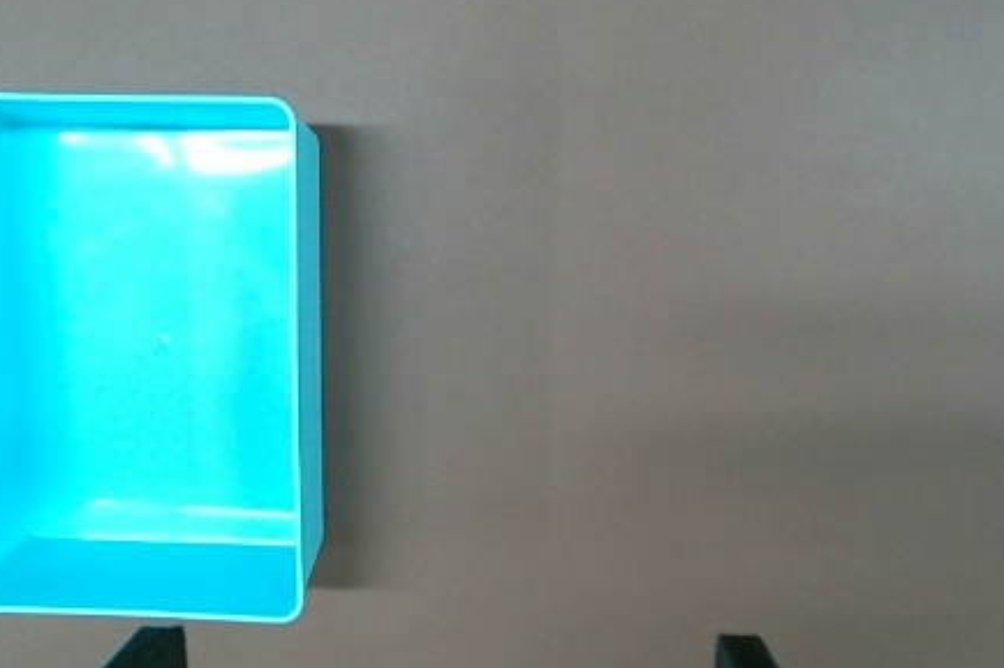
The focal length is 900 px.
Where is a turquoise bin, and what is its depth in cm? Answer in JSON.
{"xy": [109, 250], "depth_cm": 62.3}
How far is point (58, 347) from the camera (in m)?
0.634
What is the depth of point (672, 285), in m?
0.620
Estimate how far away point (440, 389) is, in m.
0.634
